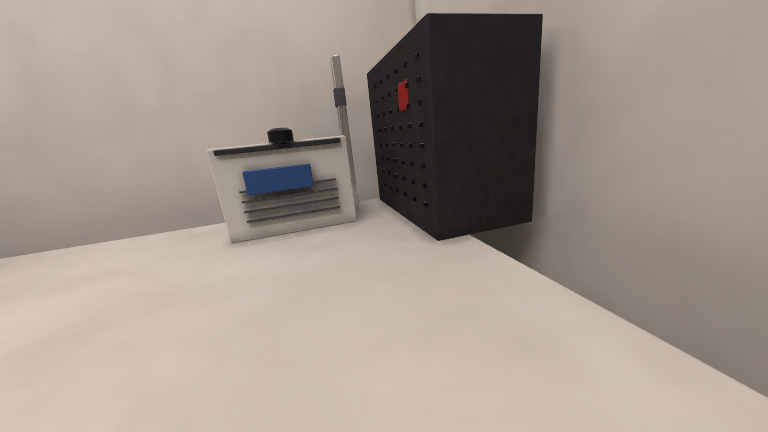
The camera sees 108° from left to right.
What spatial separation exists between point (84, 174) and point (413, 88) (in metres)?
1.38

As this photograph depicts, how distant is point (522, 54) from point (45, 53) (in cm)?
162.6

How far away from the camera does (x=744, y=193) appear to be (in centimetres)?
43.5

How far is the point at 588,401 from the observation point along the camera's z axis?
281mm

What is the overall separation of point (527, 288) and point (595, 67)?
0.51 m

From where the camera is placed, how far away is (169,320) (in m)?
0.49

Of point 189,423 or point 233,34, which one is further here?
point 233,34

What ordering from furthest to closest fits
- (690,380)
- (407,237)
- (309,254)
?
(407,237), (309,254), (690,380)

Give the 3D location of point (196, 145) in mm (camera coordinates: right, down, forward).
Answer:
(-823, -310, 1239)

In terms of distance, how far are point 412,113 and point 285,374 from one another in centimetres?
62.6

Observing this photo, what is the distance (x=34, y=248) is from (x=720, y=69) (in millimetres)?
2129

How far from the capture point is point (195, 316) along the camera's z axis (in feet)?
1.62

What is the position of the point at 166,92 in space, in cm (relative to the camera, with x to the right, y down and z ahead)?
(-89.7, -50.9, 116.4)

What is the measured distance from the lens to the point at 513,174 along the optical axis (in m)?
0.73

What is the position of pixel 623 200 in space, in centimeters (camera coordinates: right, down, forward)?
(51.2, -3.3, 60.4)

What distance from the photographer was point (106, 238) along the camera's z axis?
1230 mm

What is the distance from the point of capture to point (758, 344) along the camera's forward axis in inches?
17.63

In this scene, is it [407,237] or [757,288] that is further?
[407,237]

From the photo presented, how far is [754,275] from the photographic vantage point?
1.441ft

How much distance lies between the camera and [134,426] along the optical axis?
11.95 inches

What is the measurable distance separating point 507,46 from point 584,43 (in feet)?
0.55

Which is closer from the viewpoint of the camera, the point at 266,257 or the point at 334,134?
the point at 266,257

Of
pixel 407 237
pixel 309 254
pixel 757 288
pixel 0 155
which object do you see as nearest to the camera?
pixel 757 288
